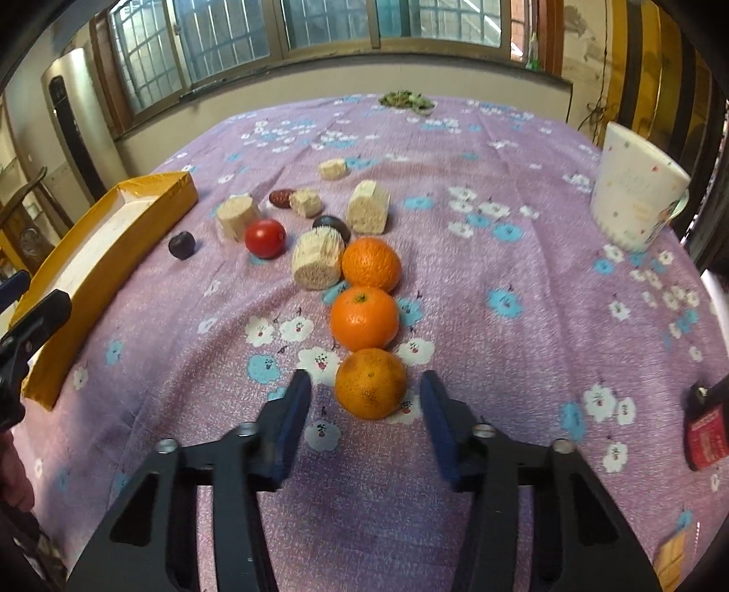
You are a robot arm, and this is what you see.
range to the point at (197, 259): 209 mm.
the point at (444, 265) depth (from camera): 177 mm.
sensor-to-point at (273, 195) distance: 230 mm.
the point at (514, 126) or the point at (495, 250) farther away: The point at (514, 126).
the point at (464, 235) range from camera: 195 mm.
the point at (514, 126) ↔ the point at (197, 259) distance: 525 mm.
